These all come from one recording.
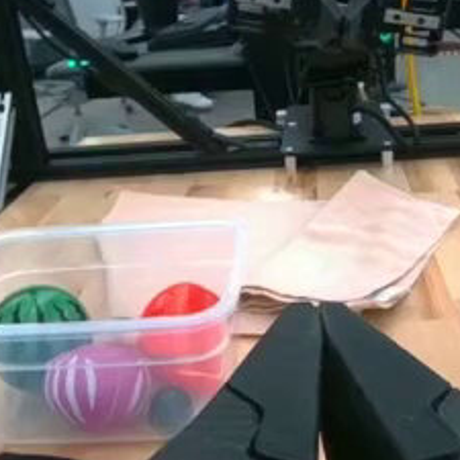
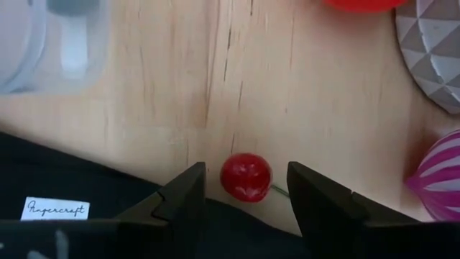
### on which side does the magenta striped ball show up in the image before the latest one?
Left.

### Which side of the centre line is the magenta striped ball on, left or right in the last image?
Right.

